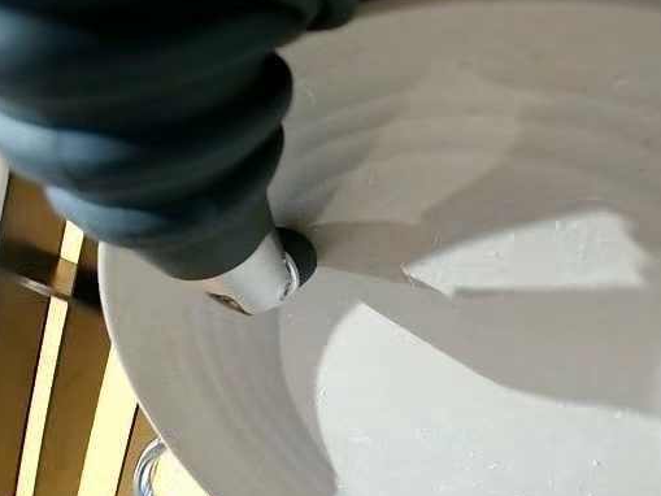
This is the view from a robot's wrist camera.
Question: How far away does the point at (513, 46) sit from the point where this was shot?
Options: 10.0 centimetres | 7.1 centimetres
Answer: 7.1 centimetres

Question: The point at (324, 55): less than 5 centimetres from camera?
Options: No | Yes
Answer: No

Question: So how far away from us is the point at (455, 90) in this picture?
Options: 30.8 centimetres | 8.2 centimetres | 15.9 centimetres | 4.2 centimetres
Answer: 8.2 centimetres

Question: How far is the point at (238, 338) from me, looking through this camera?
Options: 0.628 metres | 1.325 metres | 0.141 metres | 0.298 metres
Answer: 0.141 metres

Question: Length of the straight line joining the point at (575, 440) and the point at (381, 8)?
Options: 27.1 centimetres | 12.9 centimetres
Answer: 12.9 centimetres

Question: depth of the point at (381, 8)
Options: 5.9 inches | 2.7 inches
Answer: 2.7 inches

